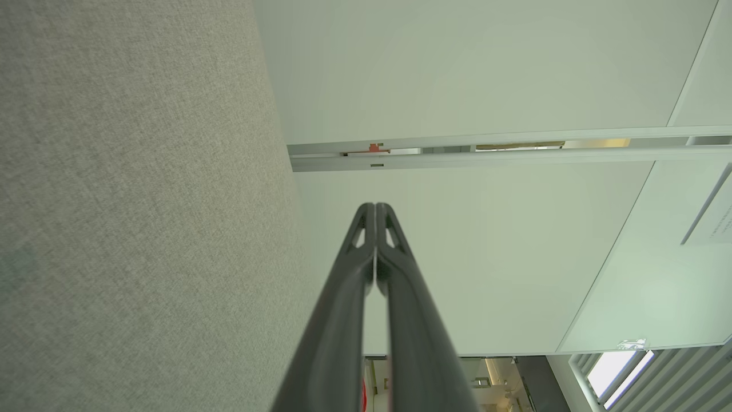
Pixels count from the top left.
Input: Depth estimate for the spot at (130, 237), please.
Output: I'd estimate 6.1 inches.
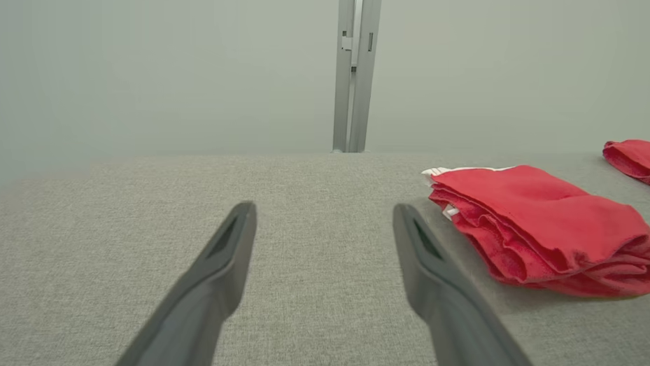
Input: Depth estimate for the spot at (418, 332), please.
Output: I'd estimate 9.0 inches.
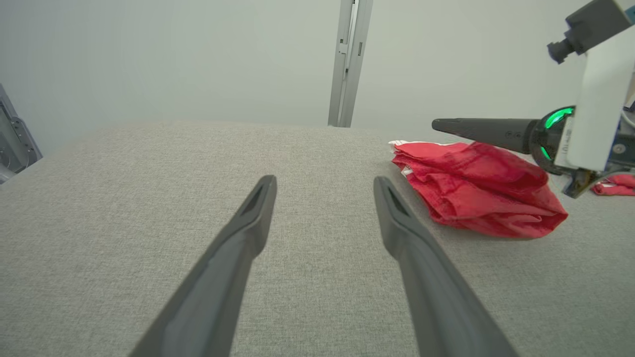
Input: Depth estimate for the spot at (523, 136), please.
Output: I'd estimate 8.4 inches.
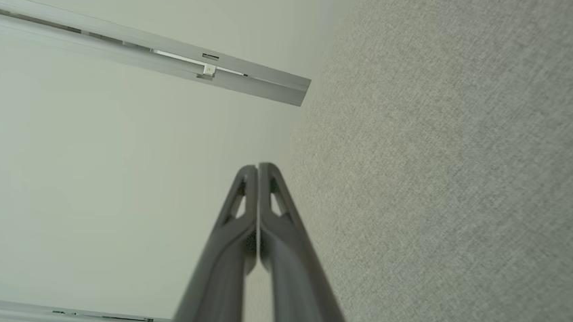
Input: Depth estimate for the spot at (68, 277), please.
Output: I'd estimate 42.1 inches.
